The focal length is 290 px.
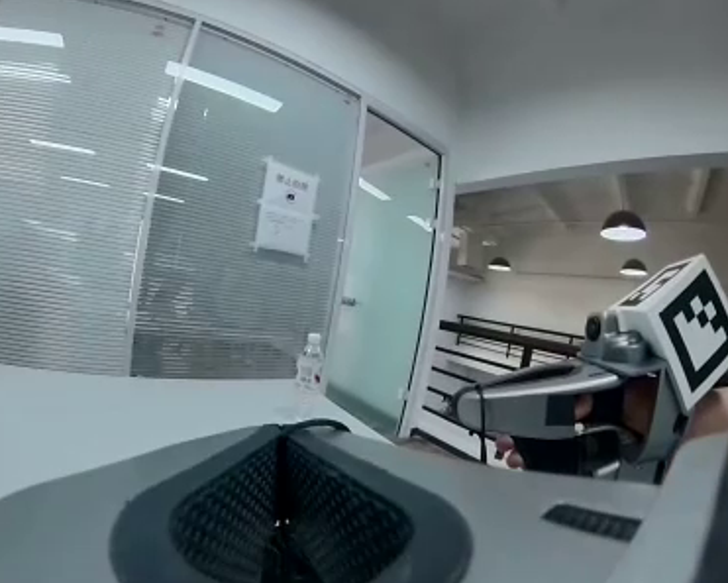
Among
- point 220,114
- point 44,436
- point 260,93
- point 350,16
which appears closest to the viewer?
point 44,436

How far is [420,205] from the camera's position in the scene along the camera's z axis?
234.6 cm

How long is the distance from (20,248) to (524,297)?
16.335 ft

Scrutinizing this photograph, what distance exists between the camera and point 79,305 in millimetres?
840

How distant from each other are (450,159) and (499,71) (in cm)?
95.5

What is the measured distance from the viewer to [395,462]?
7.9 centimetres

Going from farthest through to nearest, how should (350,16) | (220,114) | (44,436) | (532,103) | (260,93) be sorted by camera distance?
1. (532,103)
2. (350,16)
3. (260,93)
4. (220,114)
5. (44,436)

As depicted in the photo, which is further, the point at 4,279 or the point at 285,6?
the point at 285,6

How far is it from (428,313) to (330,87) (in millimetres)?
1721

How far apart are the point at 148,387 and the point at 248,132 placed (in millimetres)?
1261

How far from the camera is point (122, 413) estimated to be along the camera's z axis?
471 mm

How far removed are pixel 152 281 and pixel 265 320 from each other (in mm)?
603

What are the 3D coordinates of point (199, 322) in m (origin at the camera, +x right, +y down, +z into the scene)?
(-0.753, 0.154, 1.216)

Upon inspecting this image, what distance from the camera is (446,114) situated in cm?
238.2

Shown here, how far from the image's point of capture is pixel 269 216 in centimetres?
140.9

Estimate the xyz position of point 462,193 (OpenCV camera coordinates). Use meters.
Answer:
(0.884, -0.846, 2.583)

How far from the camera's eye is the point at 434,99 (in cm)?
227.3

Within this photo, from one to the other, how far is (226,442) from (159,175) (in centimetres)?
136.8

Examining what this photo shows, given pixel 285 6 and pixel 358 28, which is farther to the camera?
pixel 358 28

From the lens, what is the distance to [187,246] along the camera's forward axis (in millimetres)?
1144

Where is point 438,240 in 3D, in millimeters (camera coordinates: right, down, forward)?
(590, -393, 2353)

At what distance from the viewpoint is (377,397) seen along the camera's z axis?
7.440ft

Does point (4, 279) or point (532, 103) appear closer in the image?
point (4, 279)
